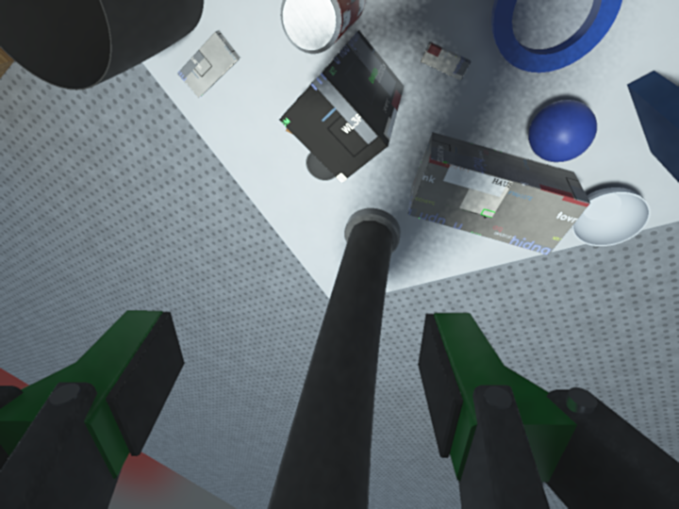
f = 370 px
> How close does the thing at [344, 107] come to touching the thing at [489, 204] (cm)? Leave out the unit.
6.8
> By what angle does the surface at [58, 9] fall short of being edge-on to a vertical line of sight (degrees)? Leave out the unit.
3
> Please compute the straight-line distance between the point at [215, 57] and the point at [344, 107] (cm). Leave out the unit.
25.5
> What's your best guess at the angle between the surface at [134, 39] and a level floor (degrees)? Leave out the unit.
89
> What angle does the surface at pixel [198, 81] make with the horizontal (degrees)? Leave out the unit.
0
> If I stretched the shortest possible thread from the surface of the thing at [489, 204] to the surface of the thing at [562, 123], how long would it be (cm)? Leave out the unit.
1.9
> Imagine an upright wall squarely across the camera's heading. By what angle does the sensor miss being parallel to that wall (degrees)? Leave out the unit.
47
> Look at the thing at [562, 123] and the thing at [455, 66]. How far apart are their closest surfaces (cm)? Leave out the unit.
9.3
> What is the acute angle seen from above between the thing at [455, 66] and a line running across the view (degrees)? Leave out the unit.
19
